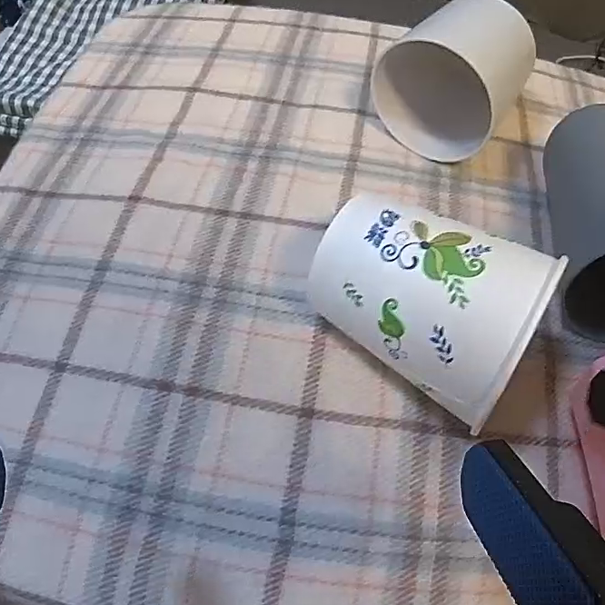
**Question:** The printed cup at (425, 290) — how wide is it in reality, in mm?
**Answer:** 56 millimeters wide.

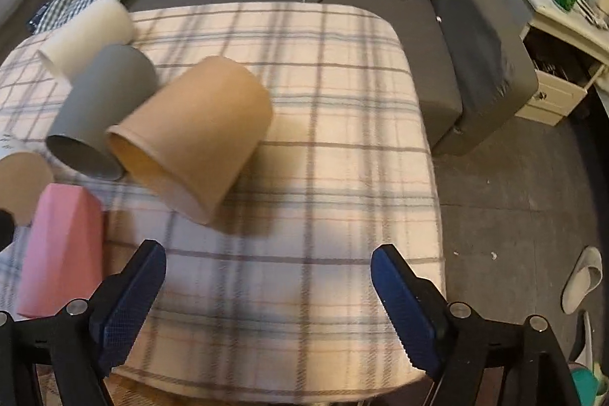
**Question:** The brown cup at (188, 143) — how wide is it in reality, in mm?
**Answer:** 72 millimeters wide.

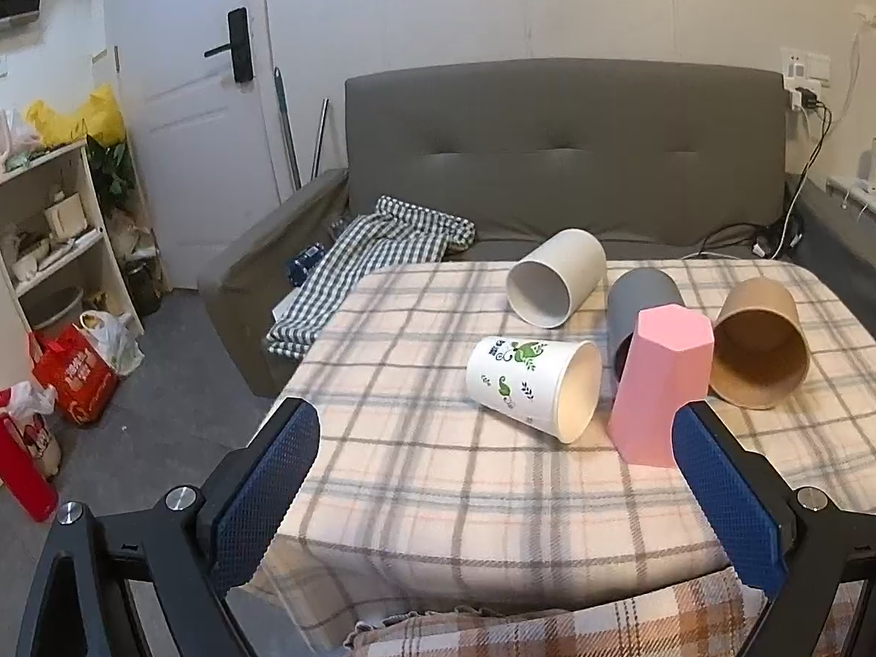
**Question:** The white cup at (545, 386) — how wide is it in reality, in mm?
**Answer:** 58 millimeters wide.

